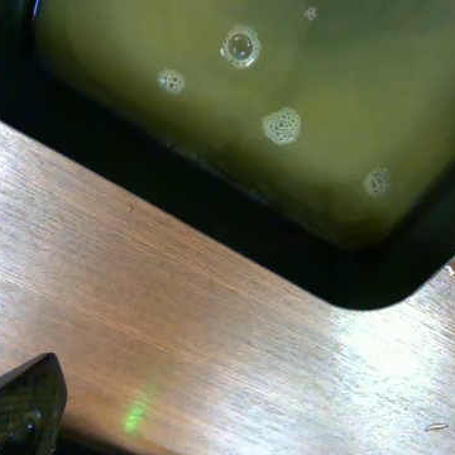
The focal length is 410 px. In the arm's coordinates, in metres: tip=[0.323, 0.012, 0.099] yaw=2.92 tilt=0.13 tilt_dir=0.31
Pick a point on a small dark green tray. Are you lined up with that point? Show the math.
Small dark green tray: at (243, 221)
Spot straight below the gripper: (295, 188)
Gap right in the image: about -0.021 m
Gap up in the image: about -0.008 m
Image right, in the arm's axes = (cos(yaw), sin(yaw)) = (cos(2.92), sin(2.92)) = (-0.976, 0.220)
Image up, in the arm's axes = (-sin(yaw), cos(yaw)) = (-0.220, -0.976)
Move = gap right * image right + gap up * image up = -0.021 * (-0.976, 0.220) + (-0.008) * (-0.220, -0.976) = (0.022, 0.003) m
Goal = tip + move = (0.323, 0.012) + (0.022, 0.003) = (0.345, 0.015) m
Distance to move = sqrt(0.022^2 + 0.003^2) = 0.022 m
Lined up (within 0.02 m)? 0.022 >= 0.02, so no
